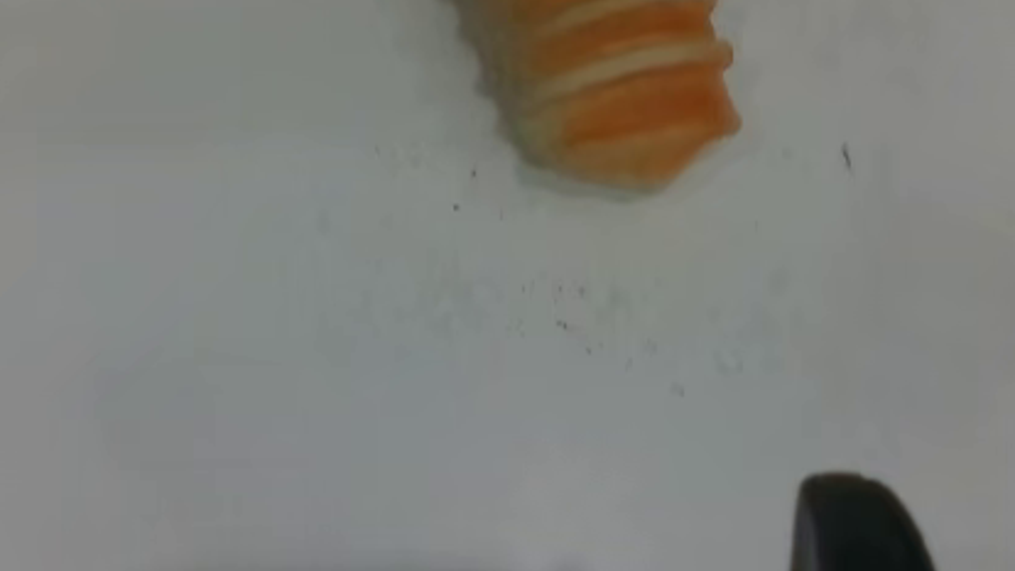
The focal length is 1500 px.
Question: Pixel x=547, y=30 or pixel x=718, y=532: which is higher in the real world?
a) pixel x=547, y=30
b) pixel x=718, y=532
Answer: a) pixel x=547, y=30

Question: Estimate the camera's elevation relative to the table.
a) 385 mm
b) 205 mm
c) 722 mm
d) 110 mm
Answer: a) 385 mm

